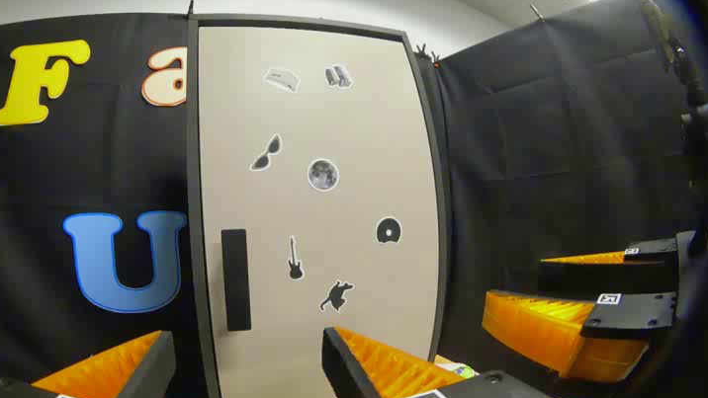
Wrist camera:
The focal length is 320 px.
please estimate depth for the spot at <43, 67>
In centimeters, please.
Approx. 44.9 centimeters.

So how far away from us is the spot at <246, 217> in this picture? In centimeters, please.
Approx. 36.2 centimeters.

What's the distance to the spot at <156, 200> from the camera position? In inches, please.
Approx. 25.5 inches.

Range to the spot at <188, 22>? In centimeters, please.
Approx. 35.0 centimeters.

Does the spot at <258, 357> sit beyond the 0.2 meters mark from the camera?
Yes.

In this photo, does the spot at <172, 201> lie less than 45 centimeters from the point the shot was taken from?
No.

